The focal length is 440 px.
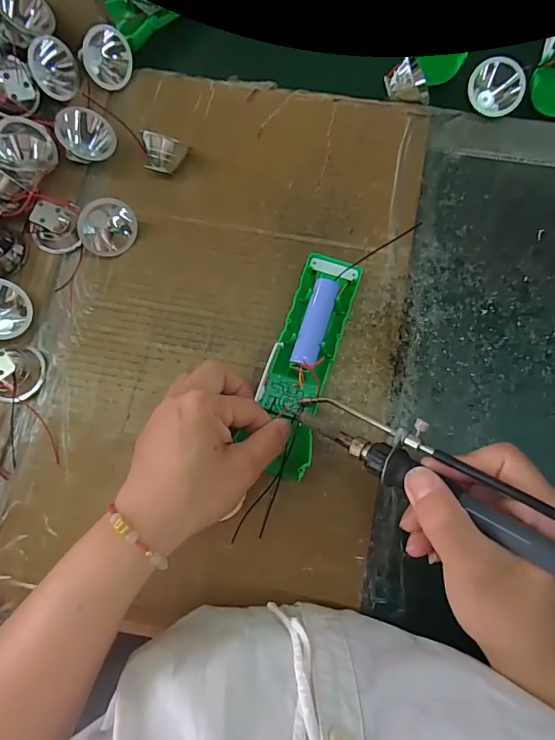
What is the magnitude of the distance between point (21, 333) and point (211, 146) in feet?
0.676

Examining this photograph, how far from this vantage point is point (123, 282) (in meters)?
0.343

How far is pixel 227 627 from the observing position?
24.2 centimetres

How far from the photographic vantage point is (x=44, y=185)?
1.151 feet

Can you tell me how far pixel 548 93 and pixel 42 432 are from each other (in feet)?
1.495

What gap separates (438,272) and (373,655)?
256mm

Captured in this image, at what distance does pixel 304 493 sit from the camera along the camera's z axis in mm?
311

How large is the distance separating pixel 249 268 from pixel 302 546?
0.206 metres

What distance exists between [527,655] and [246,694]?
0.436 feet

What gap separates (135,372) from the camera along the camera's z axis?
1.082 feet

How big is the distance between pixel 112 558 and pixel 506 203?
0.357 meters

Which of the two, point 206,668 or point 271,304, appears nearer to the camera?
point 206,668

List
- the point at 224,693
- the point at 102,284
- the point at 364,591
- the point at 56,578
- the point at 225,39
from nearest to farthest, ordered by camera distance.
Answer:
the point at 224,693
the point at 56,578
the point at 364,591
the point at 102,284
the point at 225,39

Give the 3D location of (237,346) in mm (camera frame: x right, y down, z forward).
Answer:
(-30, -18, 332)

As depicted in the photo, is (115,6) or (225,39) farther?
(225,39)

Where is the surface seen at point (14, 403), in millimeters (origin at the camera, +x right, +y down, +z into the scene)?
(-187, 24, 315)

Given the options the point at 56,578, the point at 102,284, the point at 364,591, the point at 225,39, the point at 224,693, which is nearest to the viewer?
the point at 224,693

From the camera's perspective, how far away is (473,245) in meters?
0.338

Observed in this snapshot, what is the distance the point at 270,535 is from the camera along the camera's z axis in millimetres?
305

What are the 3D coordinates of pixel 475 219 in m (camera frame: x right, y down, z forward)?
(0.152, -0.115, 0.340)

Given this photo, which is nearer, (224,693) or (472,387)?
(224,693)

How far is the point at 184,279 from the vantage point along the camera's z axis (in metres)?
0.343

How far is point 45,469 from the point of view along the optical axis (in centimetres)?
31.7
